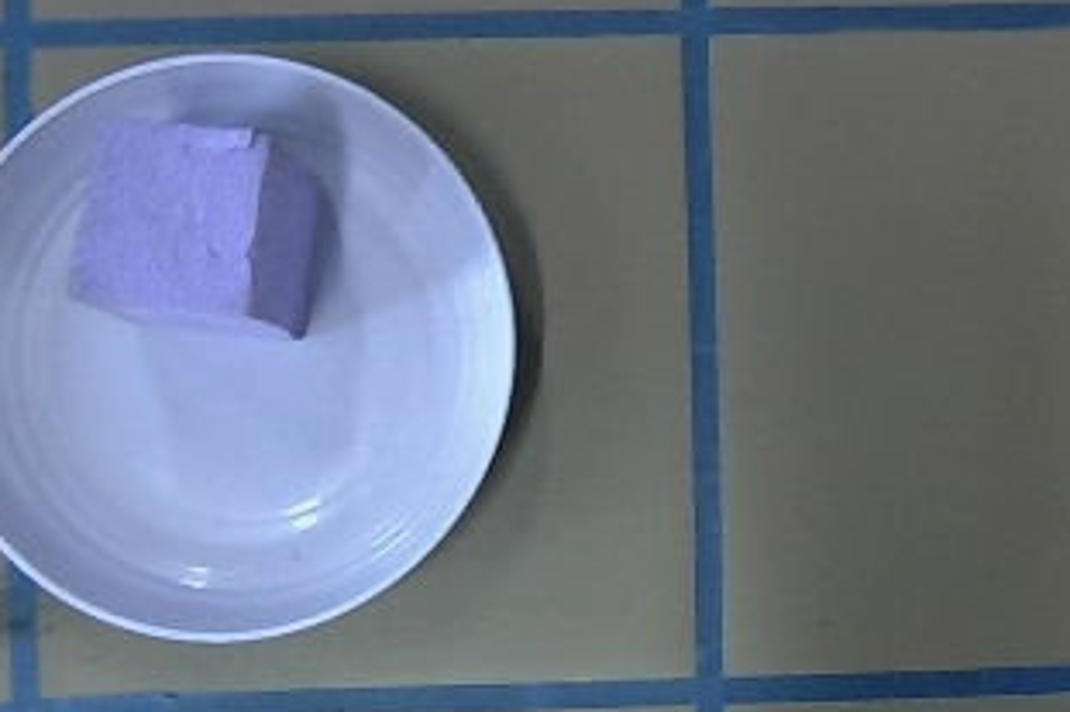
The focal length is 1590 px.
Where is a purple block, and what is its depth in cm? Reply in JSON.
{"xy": [201, 221], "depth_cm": 49.9}
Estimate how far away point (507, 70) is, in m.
0.567
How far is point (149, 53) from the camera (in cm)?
56.4
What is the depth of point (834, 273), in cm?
56.9
